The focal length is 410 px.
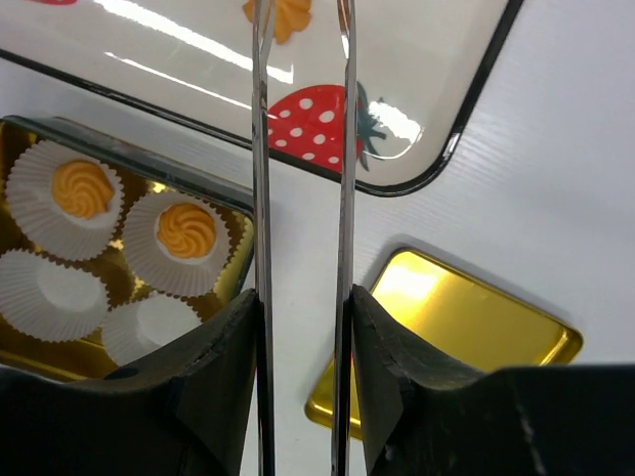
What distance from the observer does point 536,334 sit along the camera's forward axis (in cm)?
32.4

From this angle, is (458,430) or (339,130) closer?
(458,430)

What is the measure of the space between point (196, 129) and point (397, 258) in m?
0.17

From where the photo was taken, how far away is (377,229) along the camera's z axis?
30.2 centimetres

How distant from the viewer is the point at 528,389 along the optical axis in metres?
0.03

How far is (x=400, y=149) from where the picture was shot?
281 millimetres

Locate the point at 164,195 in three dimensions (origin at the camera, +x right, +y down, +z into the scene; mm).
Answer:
(-101, -28, 268)

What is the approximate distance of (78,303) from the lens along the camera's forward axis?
31.6 cm

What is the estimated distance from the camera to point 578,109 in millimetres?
273

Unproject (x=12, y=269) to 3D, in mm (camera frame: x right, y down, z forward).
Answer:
(-220, 23, 290)

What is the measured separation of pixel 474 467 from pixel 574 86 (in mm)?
304

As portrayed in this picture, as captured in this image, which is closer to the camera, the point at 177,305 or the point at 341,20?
the point at 341,20

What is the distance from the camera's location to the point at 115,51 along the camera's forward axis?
26.5cm

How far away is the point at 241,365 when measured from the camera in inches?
4.17

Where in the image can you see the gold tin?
(20,348)

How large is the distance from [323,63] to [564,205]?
0.20 m

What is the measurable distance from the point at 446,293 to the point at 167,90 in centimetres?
25.0

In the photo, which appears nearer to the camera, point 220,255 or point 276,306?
point 220,255
